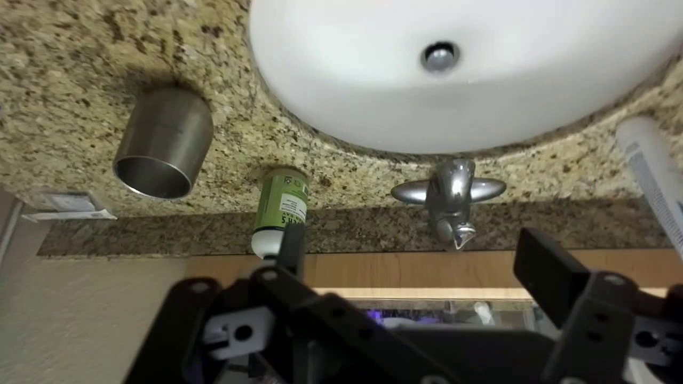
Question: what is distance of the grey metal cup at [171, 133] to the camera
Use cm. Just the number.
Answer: 40

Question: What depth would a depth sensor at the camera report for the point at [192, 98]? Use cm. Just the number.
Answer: 44

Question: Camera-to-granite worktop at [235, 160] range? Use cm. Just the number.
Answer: 56

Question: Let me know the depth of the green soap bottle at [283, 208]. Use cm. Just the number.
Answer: 52

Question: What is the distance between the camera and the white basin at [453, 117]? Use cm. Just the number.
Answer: 49

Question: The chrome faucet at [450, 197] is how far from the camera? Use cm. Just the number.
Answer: 46

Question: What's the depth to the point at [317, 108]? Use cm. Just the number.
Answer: 48

